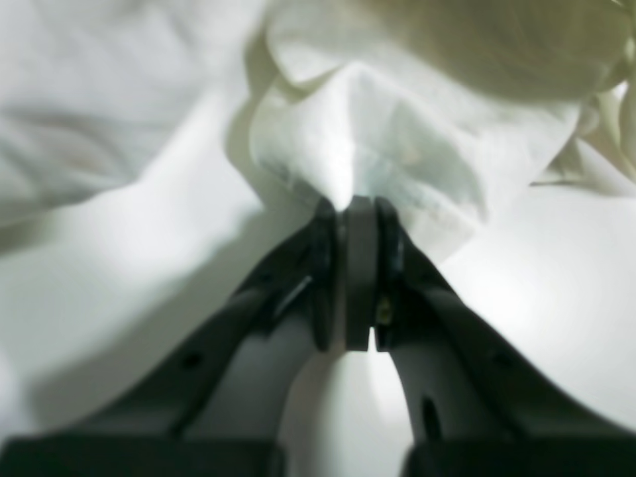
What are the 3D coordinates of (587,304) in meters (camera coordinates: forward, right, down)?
(0.128, 0.104, 0.025)

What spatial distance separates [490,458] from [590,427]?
0.062 feet

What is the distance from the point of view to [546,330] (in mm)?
124

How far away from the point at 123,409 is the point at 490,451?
49mm

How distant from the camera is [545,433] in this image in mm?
45

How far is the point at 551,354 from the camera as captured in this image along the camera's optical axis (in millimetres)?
121

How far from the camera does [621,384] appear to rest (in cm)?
11.9

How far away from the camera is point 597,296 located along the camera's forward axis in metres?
0.130

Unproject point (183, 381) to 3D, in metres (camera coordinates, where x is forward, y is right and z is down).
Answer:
(0.058, -0.021, 0.022)

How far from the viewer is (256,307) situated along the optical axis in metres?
0.073

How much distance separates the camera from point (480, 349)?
0.199 feet

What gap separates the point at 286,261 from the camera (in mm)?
89

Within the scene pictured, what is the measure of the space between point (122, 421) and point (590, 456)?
59 mm

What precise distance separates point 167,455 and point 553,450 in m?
0.043

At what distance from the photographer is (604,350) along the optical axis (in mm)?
123

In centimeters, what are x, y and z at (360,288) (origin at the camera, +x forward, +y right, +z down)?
(9.3, 1.1, 1.3)
